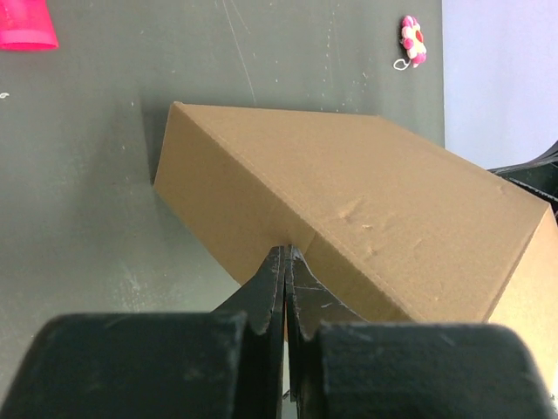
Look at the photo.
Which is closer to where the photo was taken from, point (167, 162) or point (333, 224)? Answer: point (333, 224)
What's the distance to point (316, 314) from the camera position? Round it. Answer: 3 in
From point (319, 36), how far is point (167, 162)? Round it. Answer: 9 in
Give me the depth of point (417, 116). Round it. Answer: 22 in
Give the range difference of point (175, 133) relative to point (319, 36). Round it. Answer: -6 in
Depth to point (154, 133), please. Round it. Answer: 9 in
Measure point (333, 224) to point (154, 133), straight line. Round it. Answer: 6 in
